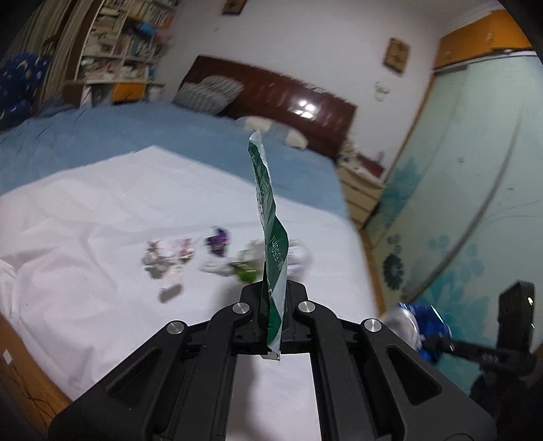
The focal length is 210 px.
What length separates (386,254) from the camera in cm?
144.2

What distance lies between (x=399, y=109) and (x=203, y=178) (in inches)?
85.71

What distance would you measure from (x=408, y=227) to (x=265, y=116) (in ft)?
5.25

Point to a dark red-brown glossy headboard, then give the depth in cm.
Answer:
[288, 92], 174.7 cm

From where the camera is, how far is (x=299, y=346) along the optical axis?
0.07m

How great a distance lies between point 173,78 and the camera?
181.7 cm

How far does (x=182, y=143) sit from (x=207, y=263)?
652 millimetres

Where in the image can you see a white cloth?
(85,217)

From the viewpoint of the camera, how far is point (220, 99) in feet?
5.17

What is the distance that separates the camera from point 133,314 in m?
0.19

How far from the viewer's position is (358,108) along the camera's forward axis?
1.77m

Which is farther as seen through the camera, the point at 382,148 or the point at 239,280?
the point at 382,148

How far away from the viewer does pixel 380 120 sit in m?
1.78

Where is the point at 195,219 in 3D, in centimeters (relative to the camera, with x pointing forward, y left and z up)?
(40.9, 15.6, -0.3)

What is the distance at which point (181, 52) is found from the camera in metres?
1.66

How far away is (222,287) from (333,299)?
20.8cm

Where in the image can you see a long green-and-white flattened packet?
(268,217)

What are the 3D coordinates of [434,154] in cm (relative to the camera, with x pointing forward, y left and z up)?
(121.3, -131.3, 51.0)

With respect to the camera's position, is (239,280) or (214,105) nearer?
(239,280)

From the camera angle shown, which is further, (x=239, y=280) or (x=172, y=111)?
(x=172, y=111)
